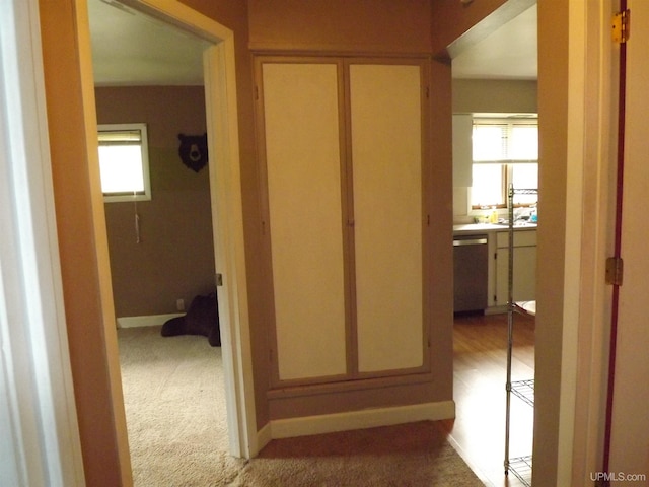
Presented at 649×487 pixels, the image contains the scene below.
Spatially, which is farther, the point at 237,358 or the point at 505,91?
the point at 505,91

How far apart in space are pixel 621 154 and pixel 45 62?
5.42 ft

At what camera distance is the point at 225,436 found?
99.9 inches

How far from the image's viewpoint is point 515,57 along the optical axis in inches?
156

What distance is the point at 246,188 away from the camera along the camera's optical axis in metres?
2.27

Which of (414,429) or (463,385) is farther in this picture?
(463,385)

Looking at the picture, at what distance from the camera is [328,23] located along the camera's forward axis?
7.66ft

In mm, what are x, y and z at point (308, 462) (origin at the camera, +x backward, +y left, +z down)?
(-2283, 81, 1122)

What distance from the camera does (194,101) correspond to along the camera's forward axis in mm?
4586

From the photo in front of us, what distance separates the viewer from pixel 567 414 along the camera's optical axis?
1.50m

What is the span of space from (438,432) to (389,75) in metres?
2.01

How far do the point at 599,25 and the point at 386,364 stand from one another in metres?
1.93

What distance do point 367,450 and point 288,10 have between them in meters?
2.34

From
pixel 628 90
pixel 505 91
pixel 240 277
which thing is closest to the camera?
pixel 628 90

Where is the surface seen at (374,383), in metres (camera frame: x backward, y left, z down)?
(-2.60, -0.29, 0.82)

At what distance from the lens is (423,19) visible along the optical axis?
94.9 inches

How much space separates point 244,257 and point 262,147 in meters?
0.59

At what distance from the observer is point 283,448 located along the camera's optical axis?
2412mm

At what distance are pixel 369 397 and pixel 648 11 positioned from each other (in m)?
2.16

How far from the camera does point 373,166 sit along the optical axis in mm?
2471

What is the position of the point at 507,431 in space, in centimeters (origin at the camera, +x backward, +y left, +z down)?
(-210, -87, 89)

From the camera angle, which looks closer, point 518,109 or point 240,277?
point 240,277

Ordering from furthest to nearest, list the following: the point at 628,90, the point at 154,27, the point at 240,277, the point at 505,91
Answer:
the point at 505,91
the point at 154,27
the point at 240,277
the point at 628,90
